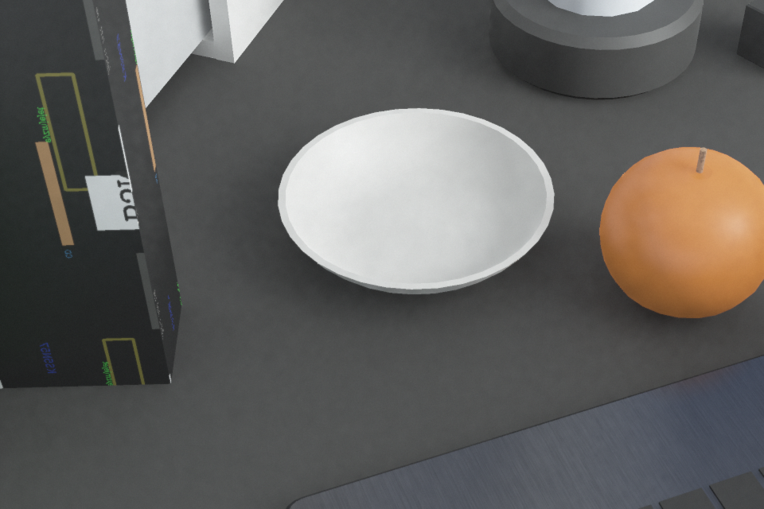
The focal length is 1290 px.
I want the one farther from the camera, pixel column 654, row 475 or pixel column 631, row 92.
pixel column 631, row 92

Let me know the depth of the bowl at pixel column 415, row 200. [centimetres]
55.5

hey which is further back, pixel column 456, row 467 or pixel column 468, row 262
pixel column 468, row 262

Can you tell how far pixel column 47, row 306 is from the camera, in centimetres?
45.7

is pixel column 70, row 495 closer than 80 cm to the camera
yes

